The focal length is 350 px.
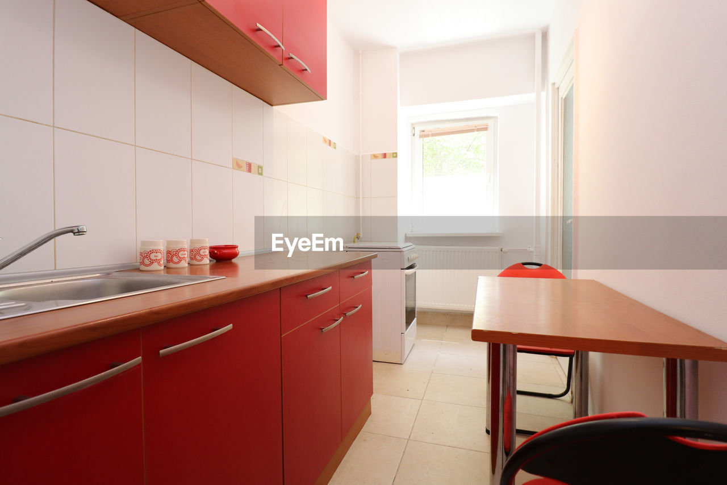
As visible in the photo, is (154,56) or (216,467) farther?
(154,56)

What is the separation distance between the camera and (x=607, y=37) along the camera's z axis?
1.57 metres

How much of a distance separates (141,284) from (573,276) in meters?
2.21

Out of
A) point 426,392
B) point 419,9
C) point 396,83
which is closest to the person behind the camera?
point 426,392

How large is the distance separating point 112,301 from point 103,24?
99cm

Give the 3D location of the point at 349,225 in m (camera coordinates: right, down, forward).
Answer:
(-0.13, -0.16, 3.35)

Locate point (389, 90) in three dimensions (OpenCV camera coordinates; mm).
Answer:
(254, -1461, 3395)

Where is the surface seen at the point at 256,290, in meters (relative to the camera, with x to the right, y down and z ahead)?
(-0.29, 0.13, 0.94)

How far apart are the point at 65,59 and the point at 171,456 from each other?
1.14 metres

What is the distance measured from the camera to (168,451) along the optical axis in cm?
72

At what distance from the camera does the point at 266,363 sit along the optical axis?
3.40 feet

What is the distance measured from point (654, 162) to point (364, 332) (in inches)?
56.5

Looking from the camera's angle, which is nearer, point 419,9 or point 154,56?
point 154,56

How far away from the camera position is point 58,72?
40.6 inches

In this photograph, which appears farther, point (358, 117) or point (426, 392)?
point (358, 117)

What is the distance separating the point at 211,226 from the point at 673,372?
5.60 ft

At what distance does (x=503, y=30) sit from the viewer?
3184 millimetres

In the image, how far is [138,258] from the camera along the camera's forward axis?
1264 millimetres

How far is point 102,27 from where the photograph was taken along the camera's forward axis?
1.15m

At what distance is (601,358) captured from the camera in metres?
1.69

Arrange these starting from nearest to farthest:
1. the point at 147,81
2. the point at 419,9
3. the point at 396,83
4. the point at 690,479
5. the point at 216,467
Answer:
1. the point at 690,479
2. the point at 216,467
3. the point at 147,81
4. the point at 419,9
5. the point at 396,83

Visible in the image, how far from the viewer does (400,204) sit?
3.58 metres

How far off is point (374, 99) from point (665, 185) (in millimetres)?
2808
